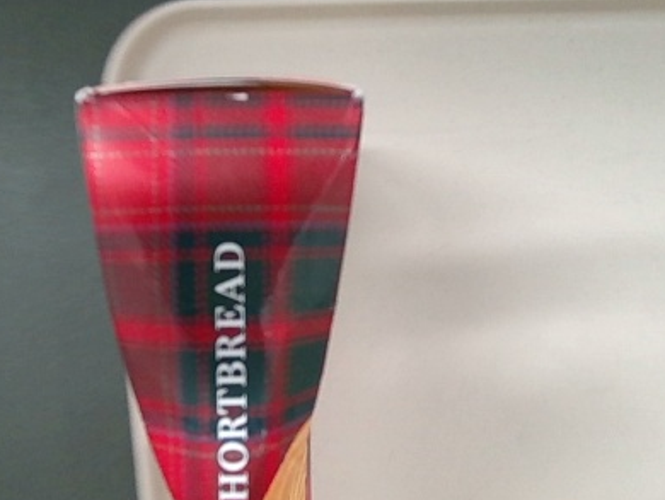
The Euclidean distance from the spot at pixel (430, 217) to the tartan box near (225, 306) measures 17.9 cm.
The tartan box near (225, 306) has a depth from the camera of 9.3 cm.
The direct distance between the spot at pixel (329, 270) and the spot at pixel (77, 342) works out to 17.3 cm.
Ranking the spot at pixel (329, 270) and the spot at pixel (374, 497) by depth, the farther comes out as the spot at pixel (374, 497).
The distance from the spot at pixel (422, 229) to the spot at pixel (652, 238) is 9.9 cm.
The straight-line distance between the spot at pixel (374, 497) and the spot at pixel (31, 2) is 22.8 cm.
